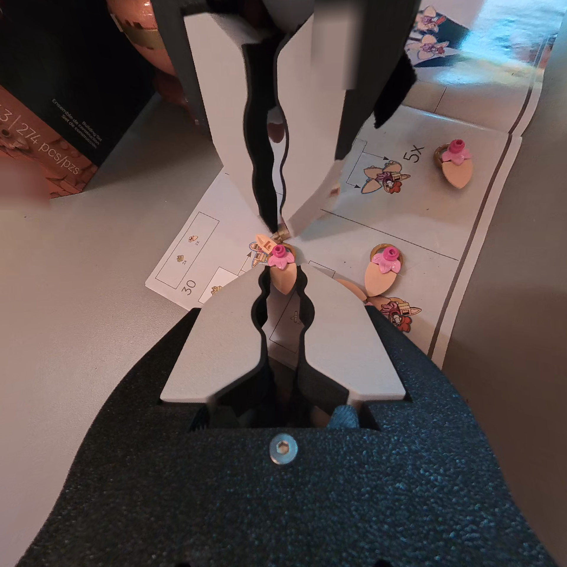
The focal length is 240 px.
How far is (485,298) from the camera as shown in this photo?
13.1cm

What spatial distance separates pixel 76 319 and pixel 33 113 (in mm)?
130

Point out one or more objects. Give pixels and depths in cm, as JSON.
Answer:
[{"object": "table", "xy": [76, 306], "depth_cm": 15.9}, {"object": "tiny tan brick", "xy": [282, 234], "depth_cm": 14.9}, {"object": "dark box", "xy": [61, 128], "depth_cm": 16.0}, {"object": "paper booklet", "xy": [428, 251], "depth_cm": 14.2}, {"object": "small peach wedge", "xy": [264, 242], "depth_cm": 14.5}]

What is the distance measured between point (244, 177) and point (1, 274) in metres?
0.198

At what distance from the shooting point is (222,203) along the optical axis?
168 mm

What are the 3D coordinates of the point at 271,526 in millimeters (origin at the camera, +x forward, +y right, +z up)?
(40, -2, -41)

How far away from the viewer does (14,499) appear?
0.130 m

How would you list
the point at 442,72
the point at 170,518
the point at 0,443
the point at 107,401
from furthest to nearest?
the point at 442,72 → the point at 0,443 → the point at 107,401 → the point at 170,518

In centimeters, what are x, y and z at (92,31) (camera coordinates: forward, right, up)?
(15.5, -12.4, 16.4)

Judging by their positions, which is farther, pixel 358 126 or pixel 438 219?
pixel 438 219

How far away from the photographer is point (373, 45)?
0.069 m

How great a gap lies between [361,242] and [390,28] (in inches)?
3.77

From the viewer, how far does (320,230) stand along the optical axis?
0.503 feet

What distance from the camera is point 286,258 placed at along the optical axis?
0.139 metres

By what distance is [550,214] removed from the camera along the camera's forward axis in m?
0.140

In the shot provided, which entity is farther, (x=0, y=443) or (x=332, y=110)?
(x=0, y=443)

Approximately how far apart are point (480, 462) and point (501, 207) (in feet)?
0.507

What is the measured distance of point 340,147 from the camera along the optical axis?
91mm
